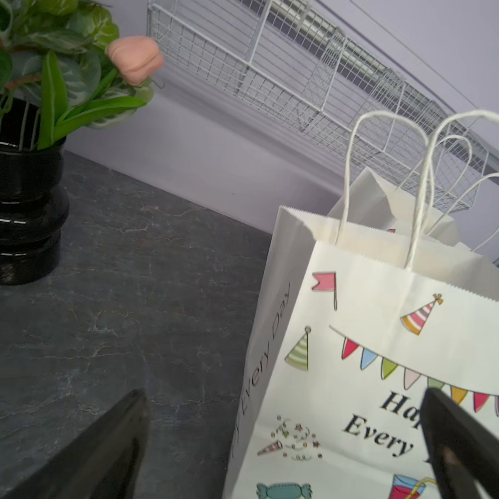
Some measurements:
The left-right offset of the bag located at <368, 331> with respect to the end effector is 5 centimeters to the right.
Only counting the approach direction, the bag located at <368, 331> is forward of the fingertip plane by 6 centimeters.
